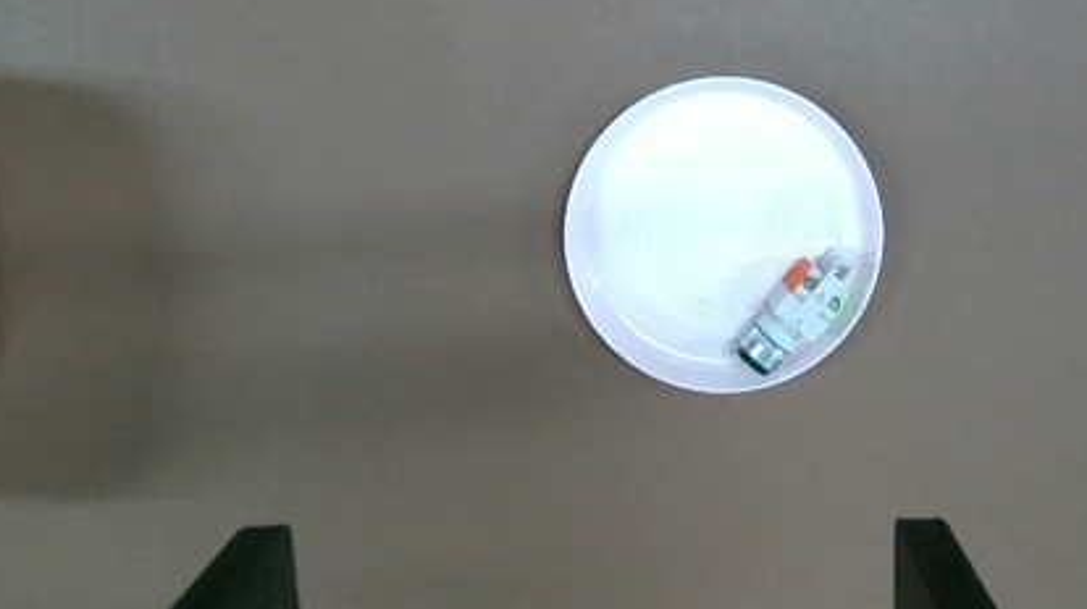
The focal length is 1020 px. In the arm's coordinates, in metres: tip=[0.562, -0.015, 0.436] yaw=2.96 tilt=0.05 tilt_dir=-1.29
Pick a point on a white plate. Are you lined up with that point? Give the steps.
White plate: pixel (723, 179)
Going straight down, the gripper lands at: (652, 218)
Gap right in the picture ~ 0.042 m
Gap up in the picture ~ 0.023 m
Picture right, in the arm's axes = (cos(yaw), sin(yaw)) = (cos(2.96), sin(2.96)) = (-0.984, 0.181)
Picture up, in the arm's axes = (-sin(yaw), cos(yaw)) = (-0.181, -0.984)
Move = gap right * picture right + gap up * picture up = 0.042 * (-0.984, 0.181) + 0.023 * (-0.181, -0.984) = (-0.045, -0.015) m
Goal = tip + move = (0.562, -0.015) + (-0.045, -0.015) = (0.517, -0.030) m
Length of the move = sqrt((-0.045)**2 + (-0.015)**2) = 0.047 m
Lined up (within 0.02 m)? 0.047 >= 0.02, so no
